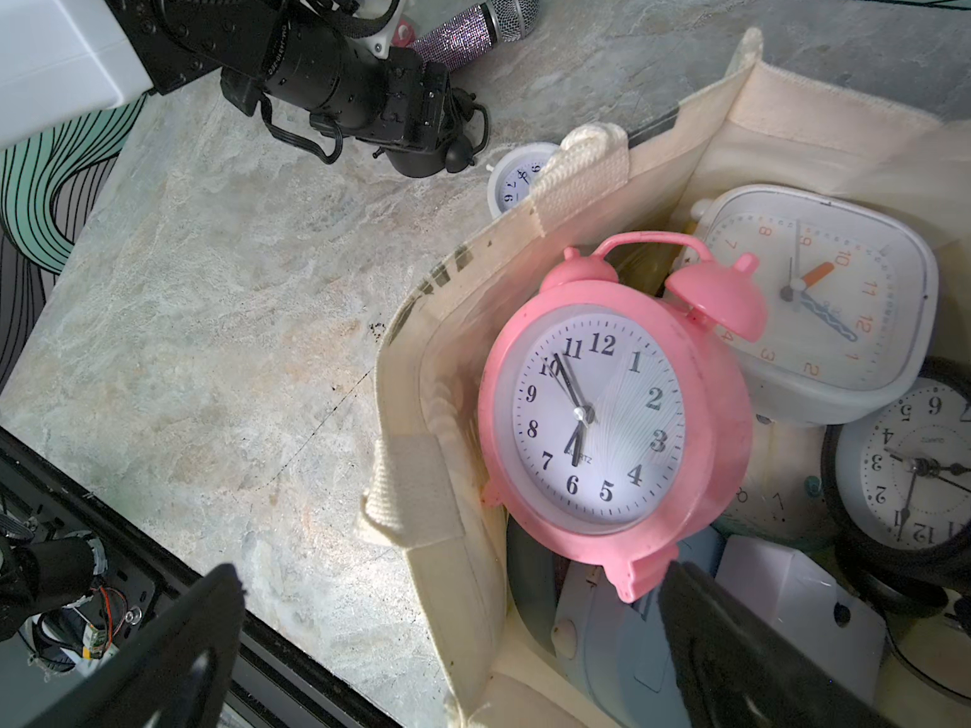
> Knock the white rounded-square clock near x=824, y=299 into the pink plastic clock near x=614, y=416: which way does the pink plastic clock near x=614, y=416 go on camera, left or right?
left
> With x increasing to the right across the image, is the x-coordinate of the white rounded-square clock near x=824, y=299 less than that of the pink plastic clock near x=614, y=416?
no
